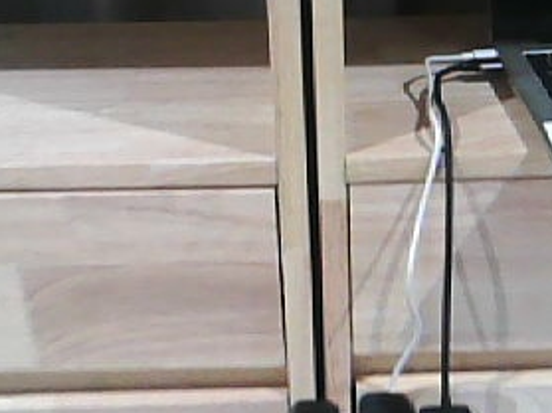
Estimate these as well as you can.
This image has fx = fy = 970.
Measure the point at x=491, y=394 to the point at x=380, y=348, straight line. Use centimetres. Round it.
9 cm
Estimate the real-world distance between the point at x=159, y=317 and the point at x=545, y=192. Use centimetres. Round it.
26 cm
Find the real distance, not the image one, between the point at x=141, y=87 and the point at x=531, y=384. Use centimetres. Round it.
35 cm
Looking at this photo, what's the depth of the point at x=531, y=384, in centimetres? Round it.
67 cm
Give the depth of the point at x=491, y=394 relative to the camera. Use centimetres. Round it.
67 cm
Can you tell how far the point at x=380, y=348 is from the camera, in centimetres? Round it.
66 cm
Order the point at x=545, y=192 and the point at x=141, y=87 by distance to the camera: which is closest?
the point at x=545, y=192
